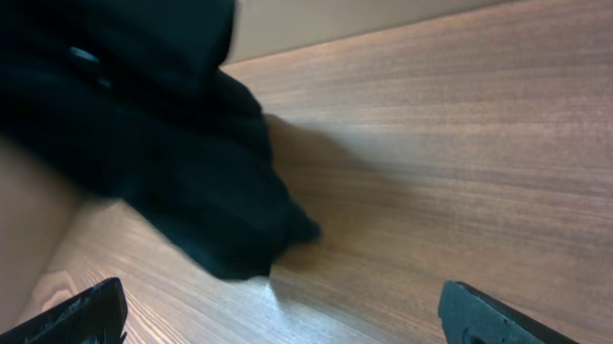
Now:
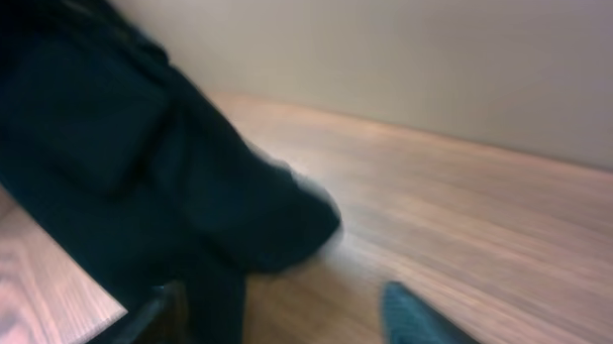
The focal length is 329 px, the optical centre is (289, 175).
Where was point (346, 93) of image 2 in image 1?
[282, 24]
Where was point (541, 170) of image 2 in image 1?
[499, 21]
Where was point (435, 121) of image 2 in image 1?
[375, 15]
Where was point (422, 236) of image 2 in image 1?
[383, 143]
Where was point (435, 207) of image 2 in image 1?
[392, 107]
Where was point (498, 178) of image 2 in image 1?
[453, 49]
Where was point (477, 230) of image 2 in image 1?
[436, 115]
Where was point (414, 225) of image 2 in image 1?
[374, 134]
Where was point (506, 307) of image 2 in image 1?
[475, 186]
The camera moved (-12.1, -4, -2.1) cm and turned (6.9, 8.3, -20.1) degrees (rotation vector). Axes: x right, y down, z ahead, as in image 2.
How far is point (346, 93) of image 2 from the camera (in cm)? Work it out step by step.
Same point in image 1: (282, 24)
Lens distortion: small
Corrected for the turn = (282, 24) rotated by (-6.9, -8.3, 20.1) degrees = (280, 67)
Parallax in x = 280 − 346 = -66 px
Pixels from centre = 280 − 289 = -9 px
Depth = (focal length × move right − pixels from centre × move ahead) ÷ parallax = (329 × (-12.1) − (-9) × (-2.1)) ÷ (-66) = (-3980.9 − 18.9) ÷ (-66) = -3999.8 ÷ (-66) = 60.6 cm
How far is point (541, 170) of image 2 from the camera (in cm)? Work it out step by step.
Same point in image 1: (499, 21)
Lens distortion: small
Corrected for the turn = (499, 21) rotated by (-6.9, -8.3, 20.1) degrees = (461, 140)
Parallax in x = 461 − 541 = -80 px
Pixels from centre = 461 − 289 = 172 px
Depth = (focal length × move right − pixels from centre × move ahead) ÷ parallax = (329 × (-12.1) − 172 × (-2.1)) ÷ (-80) = (-3980.9 − (-361.2)) ÷ (-80) = -3619.7 ÷ (-80) = 45.2 cm
